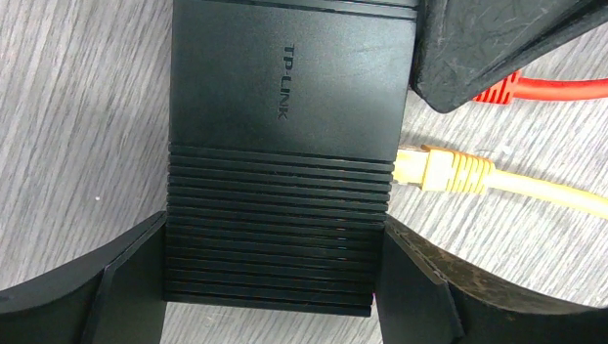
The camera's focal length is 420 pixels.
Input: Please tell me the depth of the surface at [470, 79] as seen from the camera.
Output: 0.113 m.
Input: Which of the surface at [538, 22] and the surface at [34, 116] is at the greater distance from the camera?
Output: The surface at [34, 116].
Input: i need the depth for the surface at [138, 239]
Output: 0.110 m.
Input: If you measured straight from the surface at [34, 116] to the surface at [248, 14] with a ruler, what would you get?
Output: 0.083 m.
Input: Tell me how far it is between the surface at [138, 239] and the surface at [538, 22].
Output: 0.113 m.
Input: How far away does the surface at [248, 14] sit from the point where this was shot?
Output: 0.108 m.
